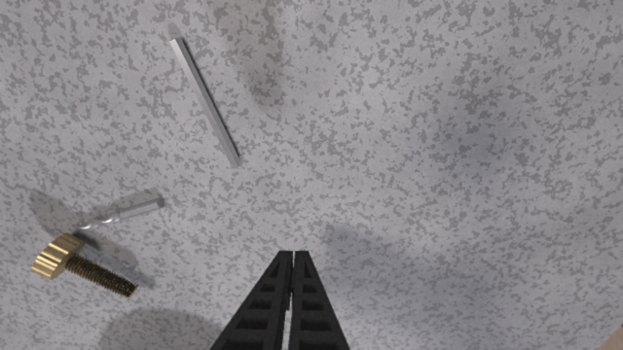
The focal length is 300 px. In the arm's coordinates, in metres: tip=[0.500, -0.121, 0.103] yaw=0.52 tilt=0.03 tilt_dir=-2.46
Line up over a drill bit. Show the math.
Drill bit: pixel (123, 214)
Where the gripper would land: (302, 205)
Offset right in the image ≈ -0.116 m
Offset up in the image ≈ -0.007 m
Image right, in the arm's axes = (cos(yaw), sin(yaw)) = (cos(0.52), sin(0.52)) = (0.868, 0.497)
Image up, in the arm's axes = (-sin(yaw), cos(yaw)) = (-0.497, 0.868)
Move = offset right × image right + offset up × image up = -0.116 × (0.868, 0.497) + (-0.007) × (-0.497, 0.868) = (-0.097, -0.064) m
New position = tip + move = (0.500, -0.121) + (-0.097, -0.064) = (0.403, -0.185) m
Length of the move = √((-0.097)² + (-0.064)²) = 0.116 m
Lined up to begin with (within 0.02 m)? 0.116 ≥ 0.02, so no
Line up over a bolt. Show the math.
Bolt: pixel (70, 261)
Where the gripper would land: (302, 205)
Offset right in the image ≈ -0.154 m
Offset up in the image ≈ -0.039 m
Image right, in the arm's axes = (cos(yaw), sin(yaw)) = (cos(0.52), sin(0.52)) = (0.868, 0.497)
Image up, in the arm's axes = (-sin(yaw), cos(yaw)) = (-0.497, 0.868)
Move = offset right × image right + offset up × image up = -0.154 × (0.868, 0.497) + (-0.039) × (-0.497, 0.868) = (-0.114, -0.110) m
New position = tip + move = (0.500, -0.121) + (-0.114, -0.110) = (0.386, -0.231) m
Length of the move = √((-0.114)² + (-0.110)²) = 0.158 m
Lined up to begin with (within 0.02 m)? 0.158 ≥ 0.02, so no
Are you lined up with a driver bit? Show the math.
Driver bit: pixel (204, 99)
Where the gripper would land: (302, 205)
Offset right in the image ≈ -0.053 m
Offset up in the image ≈ 0.067 m
Image right, in the arm's axes = (cos(yaw), sin(yaw)) = (cos(0.52), sin(0.52)) = (0.868, 0.497)
Image up, in the arm's axes = (-sin(yaw), cos(yaw)) = (-0.497, 0.868)
Move = offset right × image right + offset up × image up = -0.053 × (0.868, 0.497) + 0.067 × (-0.497, 0.868) = (-0.079, 0.032) m
New position = tip + move = (0.500, -0.121) + (-0.079, 0.032) = (0.421, -0.089) m
Length of the move = √((-0.079)² + 0.032²) = 0.085 m
Lined up (within 0.02 m)? 0.085 ≥ 0.02, so no
